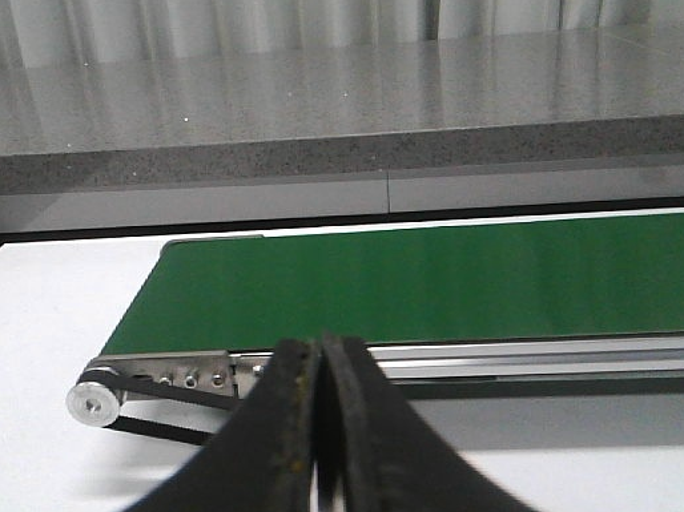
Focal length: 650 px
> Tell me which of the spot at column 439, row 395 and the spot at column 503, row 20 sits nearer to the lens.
spot at column 439, row 395
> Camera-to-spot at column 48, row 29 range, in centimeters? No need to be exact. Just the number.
120
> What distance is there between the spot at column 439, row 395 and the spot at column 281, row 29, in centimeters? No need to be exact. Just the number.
97
